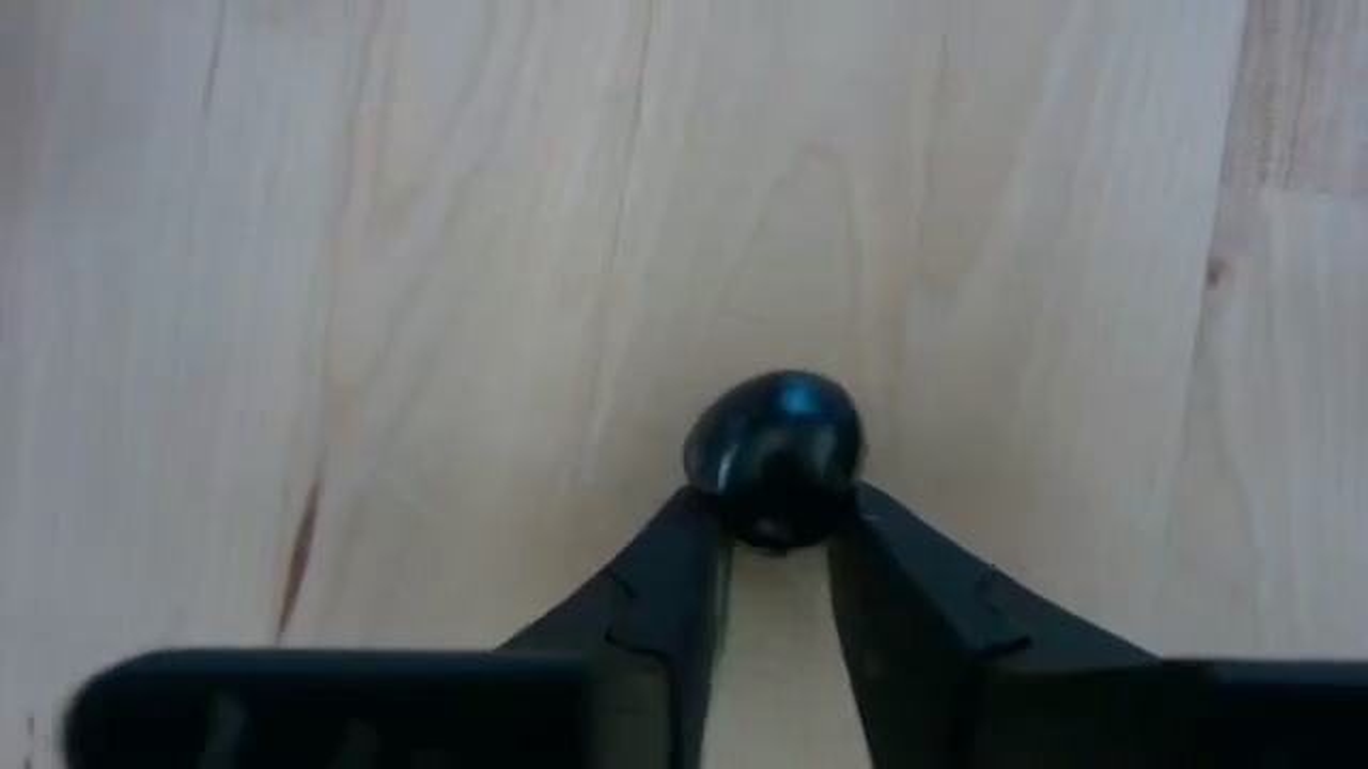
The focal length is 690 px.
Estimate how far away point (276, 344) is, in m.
0.103
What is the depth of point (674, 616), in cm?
6.6
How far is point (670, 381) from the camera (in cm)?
10.5
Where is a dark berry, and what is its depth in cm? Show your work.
Pixel: (774, 453)
Opposite edges: (729, 392), (837, 522)
Apparent size = sqrt((837 - 729)^2 + (522 - 392)^2) = 169 px
Real size: about 2.3 cm
Depth = focal length * real size / apparent size = 690 * 2.3 / 169 = 9.4 cm
